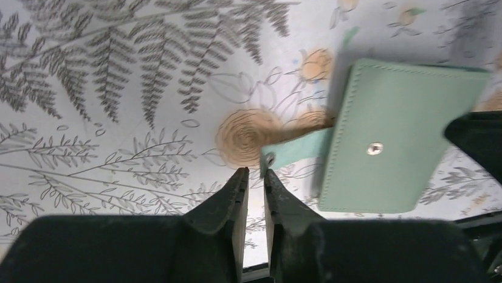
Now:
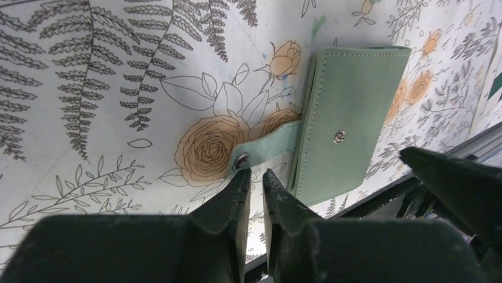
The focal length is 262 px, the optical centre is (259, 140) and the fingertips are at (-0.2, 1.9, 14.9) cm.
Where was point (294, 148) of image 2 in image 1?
[325, 152]
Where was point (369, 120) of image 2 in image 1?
[418, 136]
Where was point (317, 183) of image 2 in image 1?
[347, 191]
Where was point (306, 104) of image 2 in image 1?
[338, 109]
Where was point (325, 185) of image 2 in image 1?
[357, 196]
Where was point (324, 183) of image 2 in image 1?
[356, 193]
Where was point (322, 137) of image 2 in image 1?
[353, 145]
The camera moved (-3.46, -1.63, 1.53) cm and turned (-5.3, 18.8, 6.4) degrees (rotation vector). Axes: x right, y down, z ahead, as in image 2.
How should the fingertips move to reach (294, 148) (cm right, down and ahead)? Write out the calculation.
Same point in image 1: (325, 152)
Lens distortion: small
Corrected for the turn = (325, 152) rotated by (5.3, -18.8, -6.4) degrees = (237, 125)
Disparity in x = 237 - 294 = -57 px
Pixels from centre = 237 - 259 = -22 px
Depth = (focal length * move right - pixels from centre * move ahead) / disparity = (262 * (-3.46) - (-22) * 1.53) / (-57) = (-906.52 - (-33.66)) / (-57) = -872.86 / (-57) = 15.3 cm
Right of the camera = (x - centre x) * depth / focal length = (294 - 259) * 15.3 / 262 = 2.0 cm
Down from the camera = (y - centre y) * depth / focal length = (148 - 140) * 15.3 / 262 = 0.5 cm
From the fingertips = (right, down, depth) - fingertips = (2.0, 0.5, 15.3) - (-0.2, 1.9, 14.9) = (2.2, -1.4, 0.4) cm
Between the fingers? maybe
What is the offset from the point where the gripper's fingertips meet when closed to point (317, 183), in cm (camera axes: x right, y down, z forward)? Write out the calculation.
Same point in image 1: (347, 191)
Lens distortion: small
Corrected for the turn = (347, 191) rotated by (5.3, -18.8, -6.4) degrees = (261, 159)
Disparity in x = 261 - 317 = -56 px
Pixels from centre = 261 - 259 = 2 px
Depth = (focal length * move right - pixels from centre * move ahead) / disparity = (262 * (-3.46) - 2 * 1.53) / (-56) = (-906.52 - 3.06) / (-56) = -909.58 / (-56) = 16.2 cm
Right of the camera = (x - centre x) * depth / focal length = (317 - 259) * 16.2 / 262 = 3.6 cm
Down from the camera = (y - centre y) * depth / focal length = (183 - 140) * 16.2 / 262 = 2.7 cm
From the fingertips = (right, down, depth) - fingertips = (3.6, 2.7, 16.2) - (-0.2, 1.9, 14.9) = (3.8, 0.8, 1.3) cm
Between the fingers? maybe
